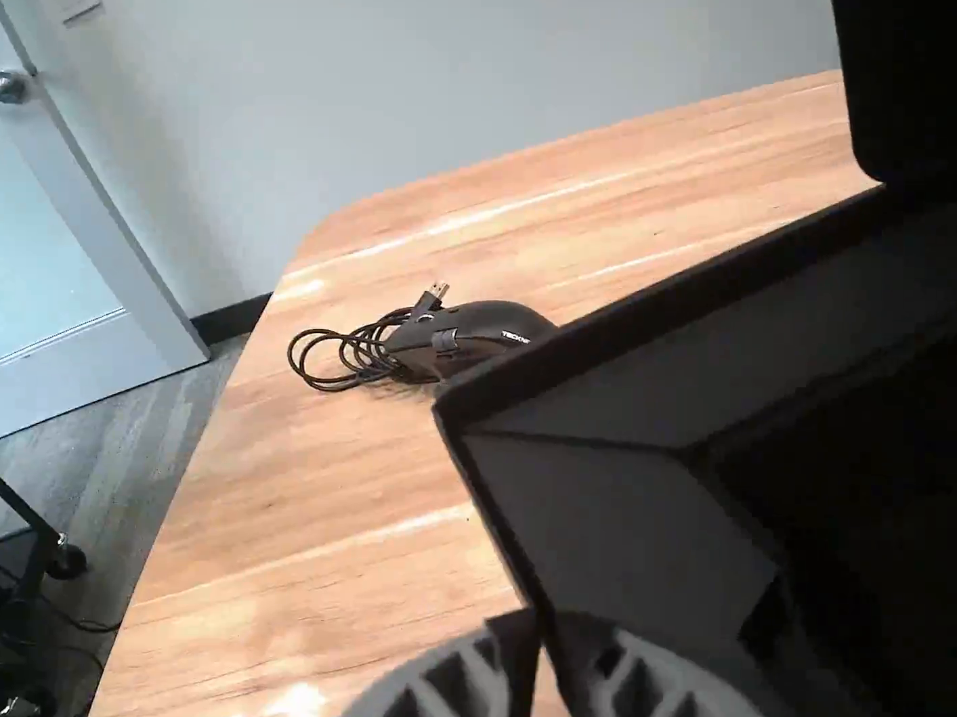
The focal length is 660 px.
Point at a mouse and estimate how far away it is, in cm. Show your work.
Pixel: (439, 344)
Edges: (398, 360), (526, 306)
Apparent size = sqrt((526 - 398)^2 + (360 - 306)^2) = 139 px
True size ≈ 8.7 cm
Distance = focal length * true size / apparent size = 660 * 8.7 / 139 = 41.3 cm
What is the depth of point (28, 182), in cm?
169.9
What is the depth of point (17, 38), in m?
1.413
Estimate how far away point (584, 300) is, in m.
0.467
